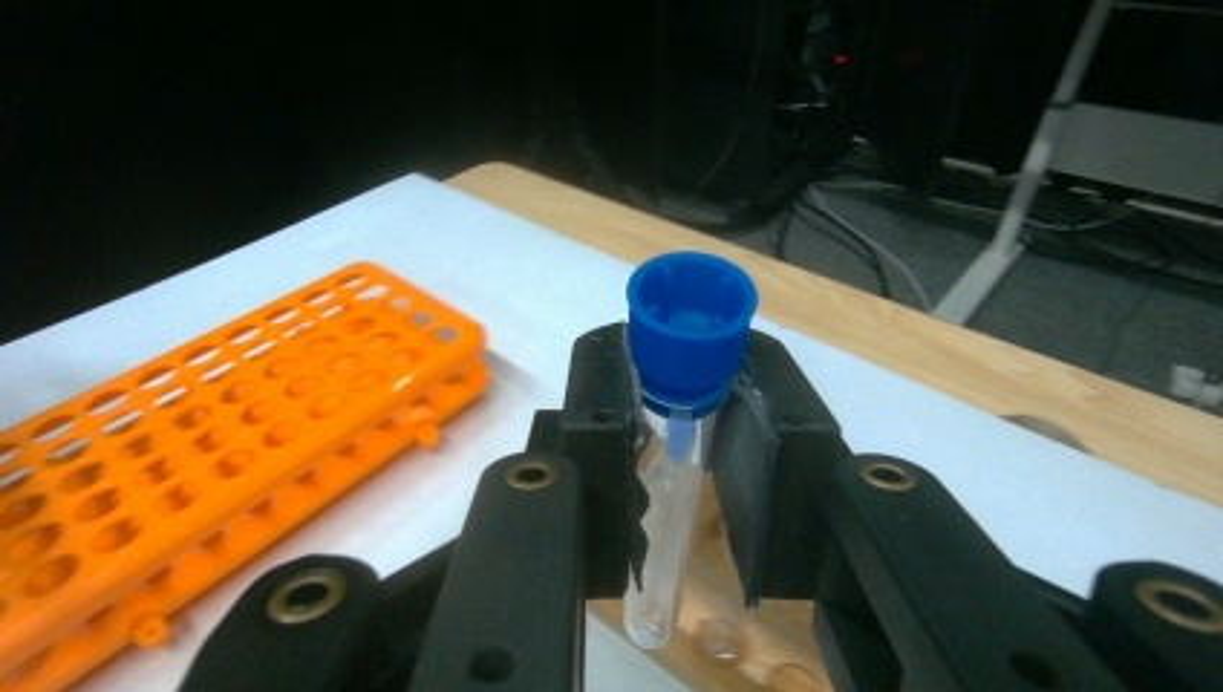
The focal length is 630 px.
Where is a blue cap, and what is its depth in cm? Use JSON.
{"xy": [690, 289], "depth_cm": 7.4}
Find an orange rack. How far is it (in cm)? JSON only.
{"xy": [168, 471], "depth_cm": 27.4}
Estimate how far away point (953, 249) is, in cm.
162.8
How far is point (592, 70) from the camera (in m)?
1.482
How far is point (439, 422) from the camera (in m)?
0.350
